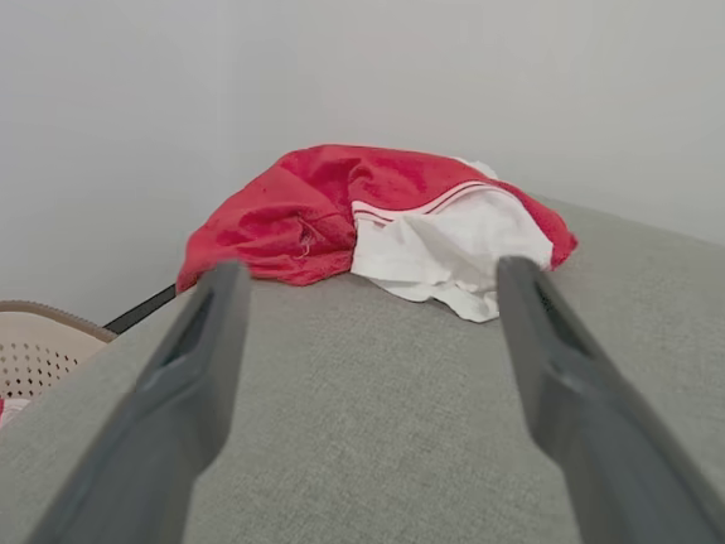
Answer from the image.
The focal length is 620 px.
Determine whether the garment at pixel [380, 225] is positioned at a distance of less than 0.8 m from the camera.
yes

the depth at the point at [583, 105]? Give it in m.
0.619 m

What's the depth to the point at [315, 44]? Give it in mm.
716 mm

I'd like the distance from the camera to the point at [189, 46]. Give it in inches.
30.4 in

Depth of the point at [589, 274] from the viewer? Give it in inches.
16.6 in

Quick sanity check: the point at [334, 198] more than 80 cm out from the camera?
no

